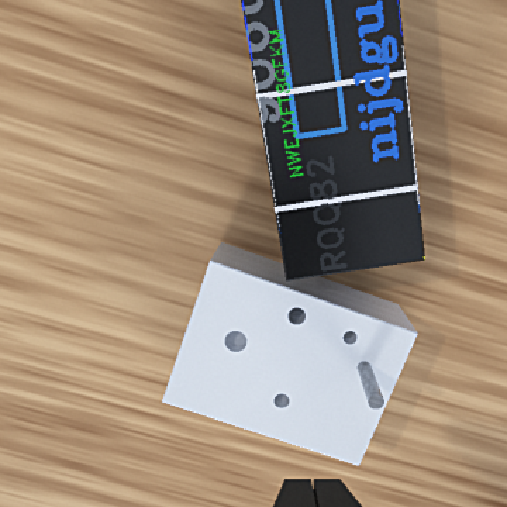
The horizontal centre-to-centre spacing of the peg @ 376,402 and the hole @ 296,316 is 3.5 cm.
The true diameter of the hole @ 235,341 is 0.9 cm.
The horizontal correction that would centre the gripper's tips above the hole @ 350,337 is 2.1 cm.
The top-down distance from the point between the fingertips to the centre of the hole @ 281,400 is 2.1 cm.
